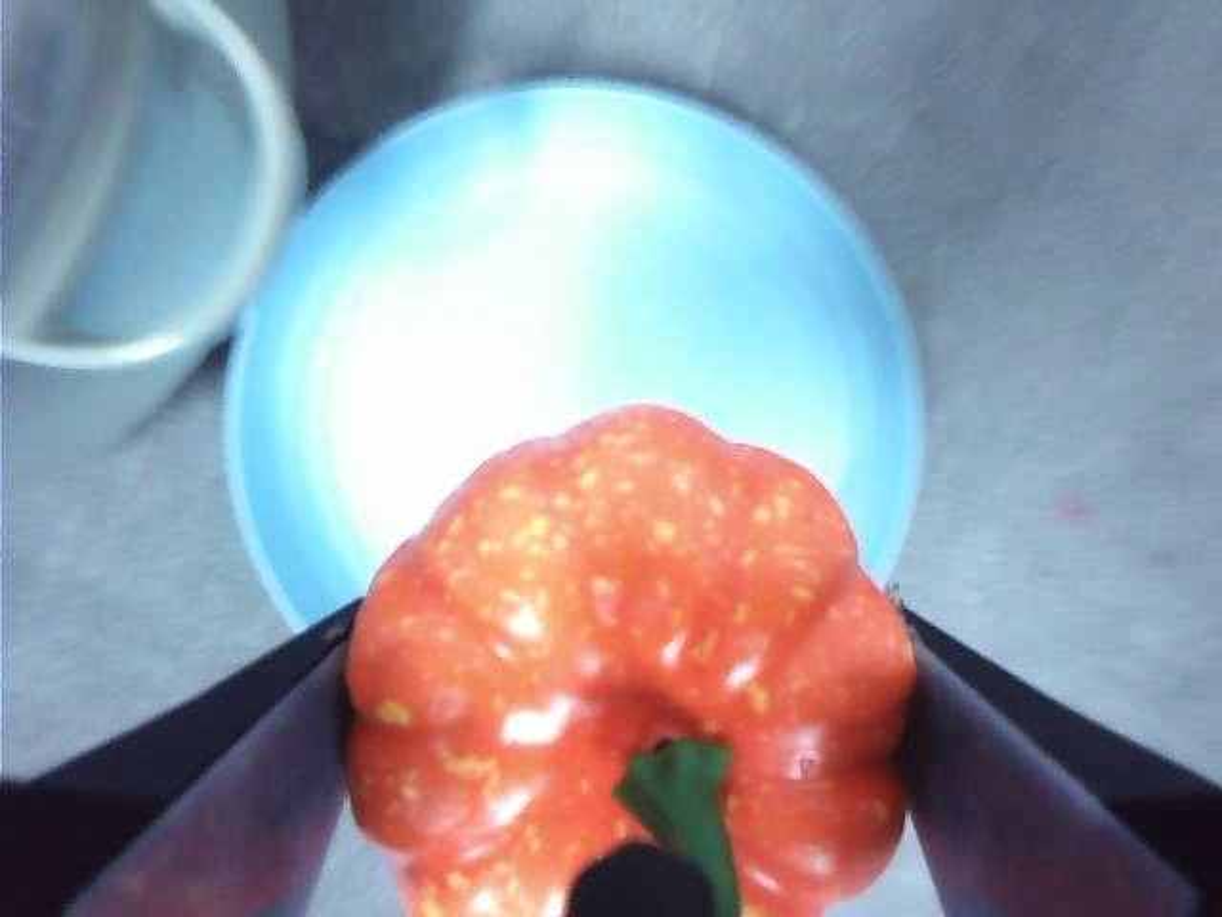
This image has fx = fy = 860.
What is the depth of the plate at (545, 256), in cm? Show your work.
Physical size: about 19.5 cm
Edges: (229, 371), (903, 316)
Apparent size = sqrt((903 - 229)^2 + (371 - 316)^2) = 676 px
Depth = focal length * physical size / apparent size = 860 * 19.5 / 676 = 24.8 cm
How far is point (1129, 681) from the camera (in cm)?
30.5
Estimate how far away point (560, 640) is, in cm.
9.8
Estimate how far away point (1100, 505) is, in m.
0.296
